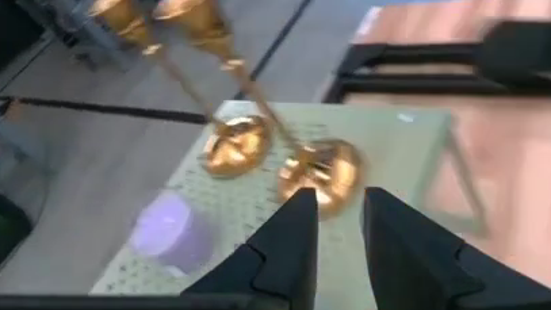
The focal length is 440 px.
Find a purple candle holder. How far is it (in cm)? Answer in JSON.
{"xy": [171, 236], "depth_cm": 30.3}
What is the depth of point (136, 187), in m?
2.407
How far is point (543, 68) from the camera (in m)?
0.193
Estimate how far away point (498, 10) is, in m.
0.590
